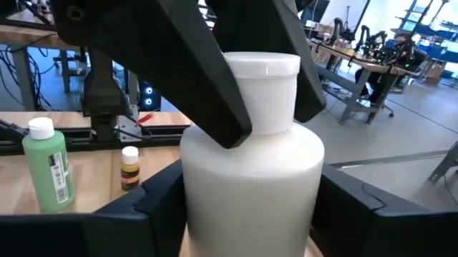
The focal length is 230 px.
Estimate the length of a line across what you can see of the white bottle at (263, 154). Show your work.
Actual size: about 4.5 cm
Endpoints: (182, 154), (323, 154)
Apparent size = 323 - 182 = 141 px
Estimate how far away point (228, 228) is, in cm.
7.2
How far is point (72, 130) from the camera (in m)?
0.553
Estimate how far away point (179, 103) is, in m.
0.068
